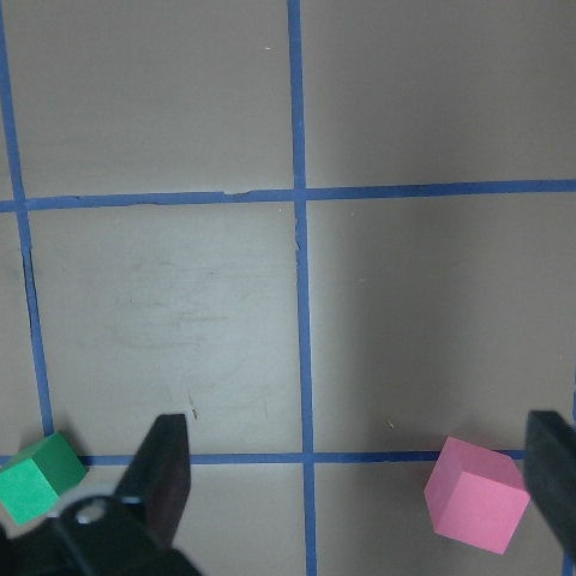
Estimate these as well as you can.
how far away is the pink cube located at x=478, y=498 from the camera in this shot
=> 44.5 centimeters
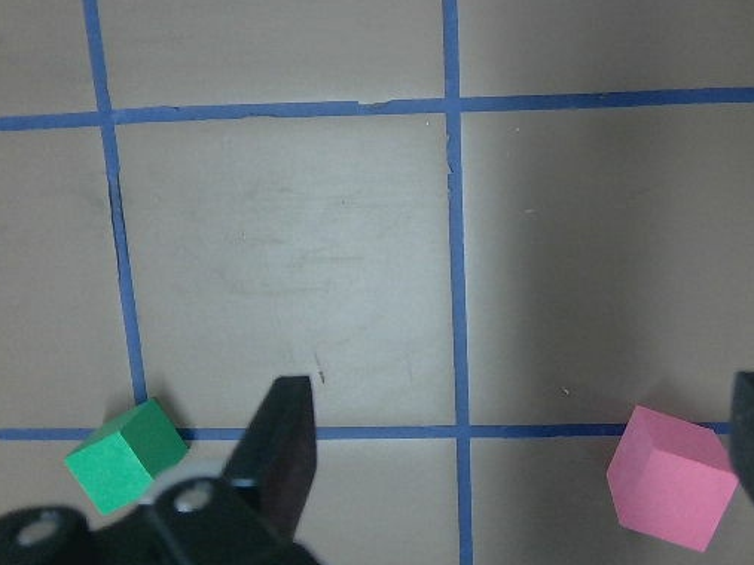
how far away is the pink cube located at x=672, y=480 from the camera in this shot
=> 44.4 centimeters
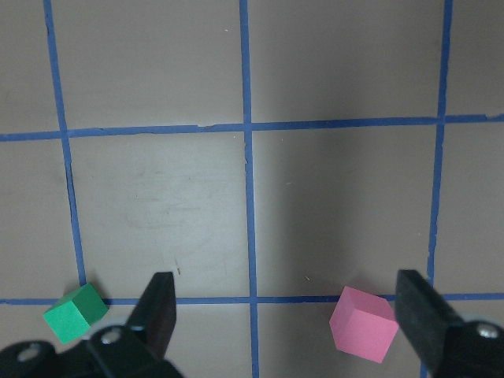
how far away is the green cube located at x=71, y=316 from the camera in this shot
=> 46.9 centimeters
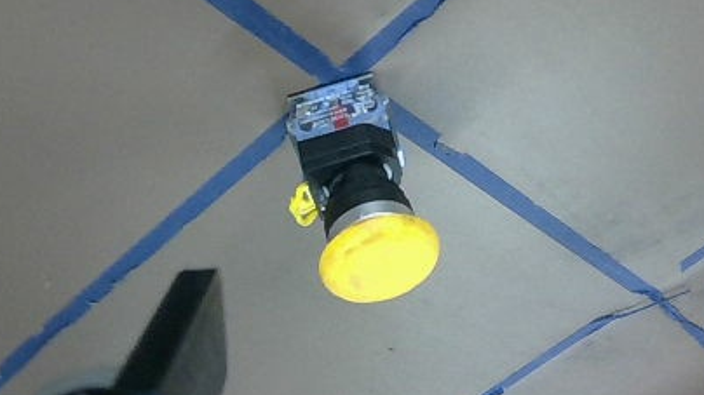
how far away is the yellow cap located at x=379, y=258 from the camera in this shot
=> 23.4 centimeters
